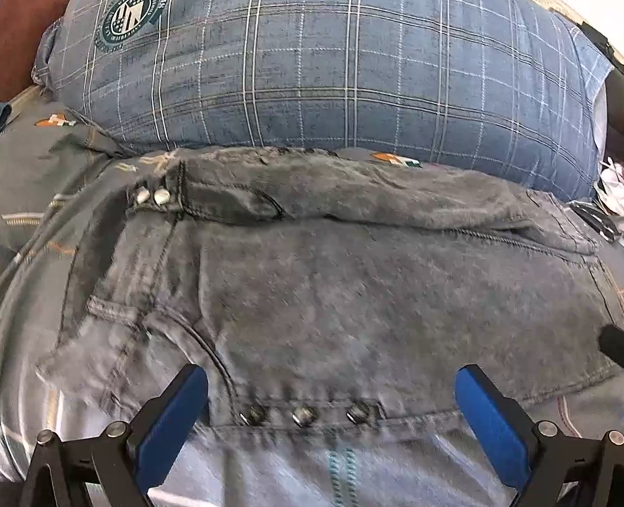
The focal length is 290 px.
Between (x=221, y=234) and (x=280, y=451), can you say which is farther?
(x=221, y=234)

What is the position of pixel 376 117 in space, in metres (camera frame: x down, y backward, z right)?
(-0.207, -0.404, 0.094)

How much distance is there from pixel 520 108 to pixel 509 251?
1.133ft

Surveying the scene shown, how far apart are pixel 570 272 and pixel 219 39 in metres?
0.557

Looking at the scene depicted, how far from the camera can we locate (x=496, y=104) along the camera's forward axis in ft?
1.279

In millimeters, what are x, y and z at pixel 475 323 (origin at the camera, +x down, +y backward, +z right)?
(49, -188, 120)

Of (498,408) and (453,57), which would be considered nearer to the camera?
(498,408)

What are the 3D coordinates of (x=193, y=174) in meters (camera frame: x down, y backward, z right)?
(-0.062, -0.208, -0.091)

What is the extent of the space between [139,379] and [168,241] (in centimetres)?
11.5

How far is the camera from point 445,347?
0.556 ft

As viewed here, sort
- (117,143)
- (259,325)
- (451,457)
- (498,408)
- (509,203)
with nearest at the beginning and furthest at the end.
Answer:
(498,408)
(451,457)
(259,325)
(509,203)
(117,143)

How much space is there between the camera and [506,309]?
0.201m

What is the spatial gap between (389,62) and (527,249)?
324 millimetres

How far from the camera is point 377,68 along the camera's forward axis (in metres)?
0.368

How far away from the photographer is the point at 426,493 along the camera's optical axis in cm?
11.0

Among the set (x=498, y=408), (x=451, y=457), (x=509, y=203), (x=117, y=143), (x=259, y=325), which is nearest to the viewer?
(x=498, y=408)

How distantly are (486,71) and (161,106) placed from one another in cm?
52.1

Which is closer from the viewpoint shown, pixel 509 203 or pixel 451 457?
pixel 451 457

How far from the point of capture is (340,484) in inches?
4.56

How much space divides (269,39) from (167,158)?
220 millimetres

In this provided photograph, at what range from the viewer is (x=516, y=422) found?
0.188 ft

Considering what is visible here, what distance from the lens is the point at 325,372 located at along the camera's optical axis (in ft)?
0.526

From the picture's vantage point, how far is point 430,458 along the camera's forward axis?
124mm
